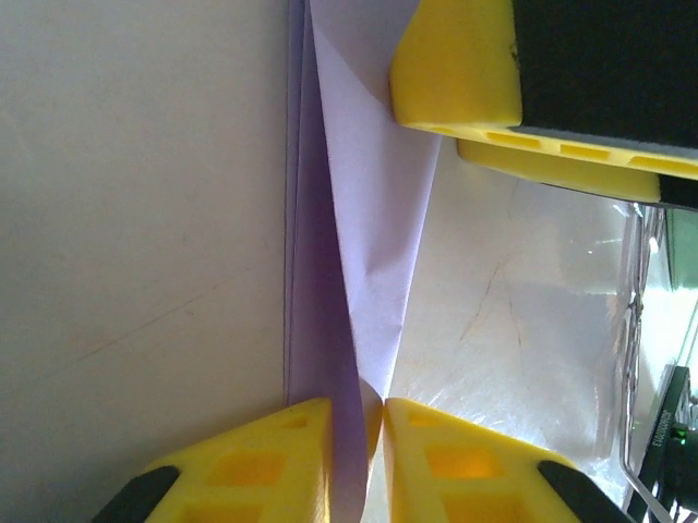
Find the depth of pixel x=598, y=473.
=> 249 mm.
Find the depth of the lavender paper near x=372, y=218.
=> 105 mm.
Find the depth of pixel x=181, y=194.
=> 77 mm.
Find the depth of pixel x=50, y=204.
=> 64 mm.
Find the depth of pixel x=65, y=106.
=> 65 mm.
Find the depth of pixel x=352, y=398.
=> 103 mm.
